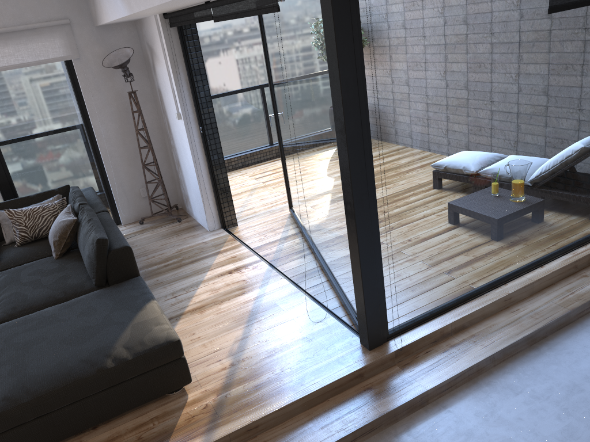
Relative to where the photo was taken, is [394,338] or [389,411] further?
[394,338]

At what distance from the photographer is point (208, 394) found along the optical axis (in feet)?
9.49

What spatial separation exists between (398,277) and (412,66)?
1.20 m

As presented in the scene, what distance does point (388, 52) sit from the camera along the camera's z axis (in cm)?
255

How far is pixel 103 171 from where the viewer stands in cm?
551

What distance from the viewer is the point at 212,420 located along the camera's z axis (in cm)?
269

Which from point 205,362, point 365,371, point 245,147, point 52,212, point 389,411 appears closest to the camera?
point 389,411

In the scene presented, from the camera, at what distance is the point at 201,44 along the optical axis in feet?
131

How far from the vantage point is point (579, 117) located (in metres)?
3.40

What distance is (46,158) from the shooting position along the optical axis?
5243mm

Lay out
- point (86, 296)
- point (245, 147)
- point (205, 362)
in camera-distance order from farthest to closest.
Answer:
point (245, 147), point (86, 296), point (205, 362)

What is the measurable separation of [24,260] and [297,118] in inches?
99.8

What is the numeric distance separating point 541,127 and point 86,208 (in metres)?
3.43

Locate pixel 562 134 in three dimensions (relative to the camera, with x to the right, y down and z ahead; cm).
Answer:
(176, -62, 337)

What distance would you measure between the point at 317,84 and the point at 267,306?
160 cm

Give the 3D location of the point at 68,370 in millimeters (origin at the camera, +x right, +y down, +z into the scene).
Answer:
(-1183, 742, 2666)

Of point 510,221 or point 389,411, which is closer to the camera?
point 389,411

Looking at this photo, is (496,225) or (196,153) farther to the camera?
(196,153)

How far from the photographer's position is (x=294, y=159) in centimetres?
443

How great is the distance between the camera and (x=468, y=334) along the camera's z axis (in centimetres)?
320

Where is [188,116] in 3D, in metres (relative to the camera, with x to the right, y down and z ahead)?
(-0.99, -1.04, 4.73)

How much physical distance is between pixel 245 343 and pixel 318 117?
4.96 ft

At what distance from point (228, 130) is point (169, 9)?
3391mm
